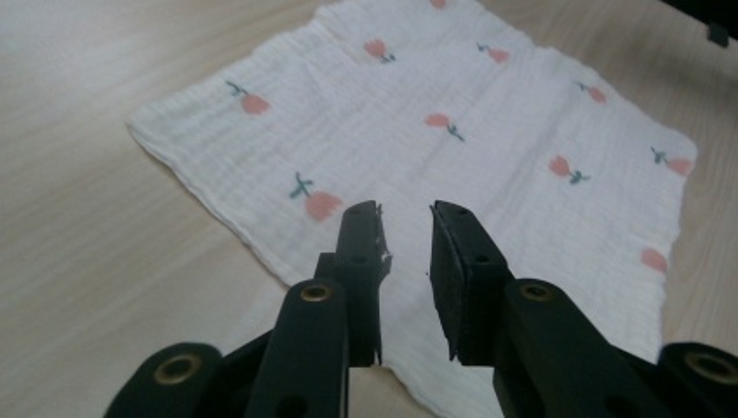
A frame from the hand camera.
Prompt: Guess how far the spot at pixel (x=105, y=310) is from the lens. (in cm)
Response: 14.1 centimeters.

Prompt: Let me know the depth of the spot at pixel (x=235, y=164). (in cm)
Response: 18.7 centimeters.

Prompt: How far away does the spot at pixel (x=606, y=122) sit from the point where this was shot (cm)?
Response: 27.5 centimeters.

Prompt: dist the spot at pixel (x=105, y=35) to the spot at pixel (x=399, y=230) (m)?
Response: 0.201 meters.

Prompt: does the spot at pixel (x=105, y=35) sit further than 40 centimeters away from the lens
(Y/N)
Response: N.

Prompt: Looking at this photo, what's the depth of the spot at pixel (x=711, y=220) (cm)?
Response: 24.2 centimeters.

